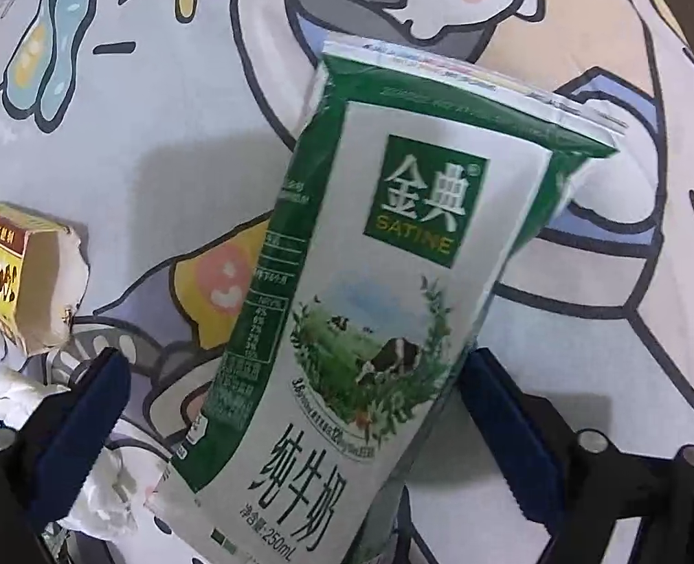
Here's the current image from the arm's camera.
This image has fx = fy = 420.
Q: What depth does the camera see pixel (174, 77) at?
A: 15.5 centimeters
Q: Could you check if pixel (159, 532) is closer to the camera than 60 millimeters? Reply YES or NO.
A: NO
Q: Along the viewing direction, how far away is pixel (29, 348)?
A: 14.3 centimeters
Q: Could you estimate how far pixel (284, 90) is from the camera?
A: 13.5 centimeters
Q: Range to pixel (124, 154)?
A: 16.3 centimeters
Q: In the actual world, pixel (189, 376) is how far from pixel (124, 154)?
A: 10.2 centimeters
